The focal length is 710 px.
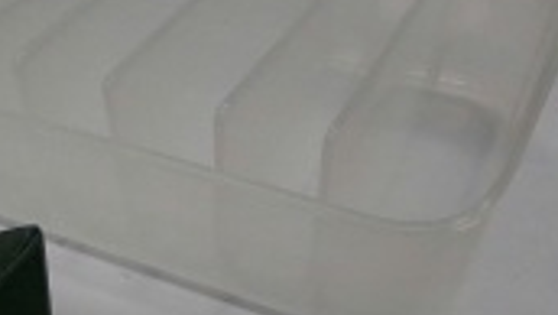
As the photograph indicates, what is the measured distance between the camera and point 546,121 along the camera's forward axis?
0.262 metres

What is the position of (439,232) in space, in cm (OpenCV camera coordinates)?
(3.3, 1.6, 14.6)

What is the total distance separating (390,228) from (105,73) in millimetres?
101

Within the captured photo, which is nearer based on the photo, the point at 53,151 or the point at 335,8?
the point at 53,151

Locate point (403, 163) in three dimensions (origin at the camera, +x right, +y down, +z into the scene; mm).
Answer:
(42, 3, 239)

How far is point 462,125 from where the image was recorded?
25.6cm

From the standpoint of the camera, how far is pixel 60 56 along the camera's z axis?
7.38 inches

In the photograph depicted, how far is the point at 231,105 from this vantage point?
159 mm

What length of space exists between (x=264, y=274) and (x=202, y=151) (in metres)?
0.062

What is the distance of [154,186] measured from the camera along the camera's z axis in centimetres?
16.7

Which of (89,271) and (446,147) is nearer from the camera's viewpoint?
(89,271)

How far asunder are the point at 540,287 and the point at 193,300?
0.099 meters

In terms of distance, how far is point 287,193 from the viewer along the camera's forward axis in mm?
151

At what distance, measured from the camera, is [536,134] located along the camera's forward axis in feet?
0.840

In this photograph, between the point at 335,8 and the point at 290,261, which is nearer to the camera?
the point at 290,261

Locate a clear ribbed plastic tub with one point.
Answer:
[196, 43]

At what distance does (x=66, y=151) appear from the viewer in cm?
17.2

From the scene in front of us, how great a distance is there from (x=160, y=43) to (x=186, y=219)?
4.7 cm
